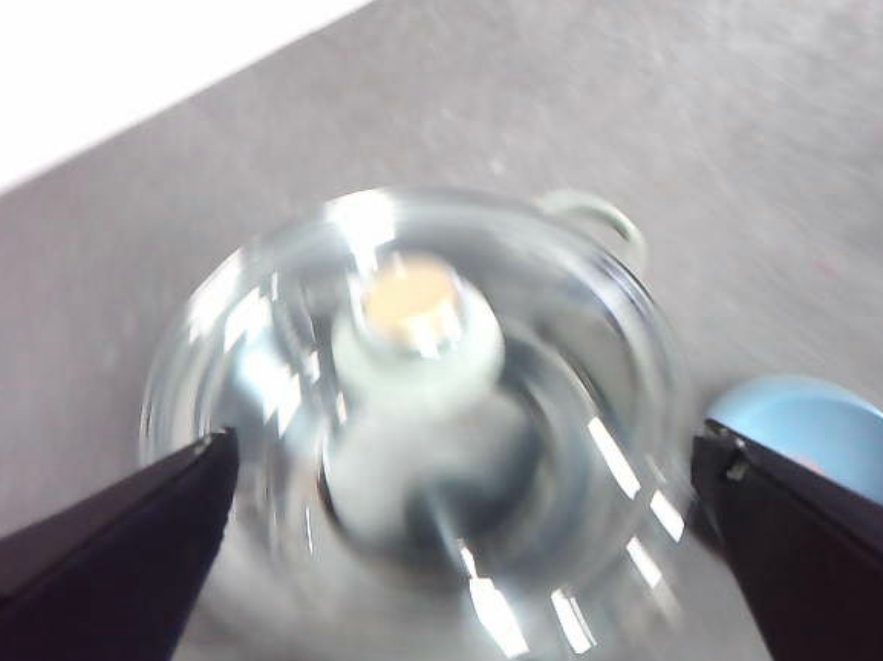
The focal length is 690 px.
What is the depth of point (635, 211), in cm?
55.6
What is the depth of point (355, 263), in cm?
36.5
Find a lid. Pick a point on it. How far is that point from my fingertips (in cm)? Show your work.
Where the fingertips would meet: at (474, 471), depth: about 12.3 cm
Lid: at (435, 369), depth: about 29.6 cm
Forward = object depth - fingertip depth = 29.6 - 12.3 = 17.3 cm
Right of the fingertips: about -1.5 cm
Down from the fingertips: about -0.2 cm
Total distance = sqrt(forward^2 + right^2 + down^2) = sqrt(17.3^2 + (-1.5)^2 + (-0.2)^2) = 17.4 cm
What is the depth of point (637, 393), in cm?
34.1
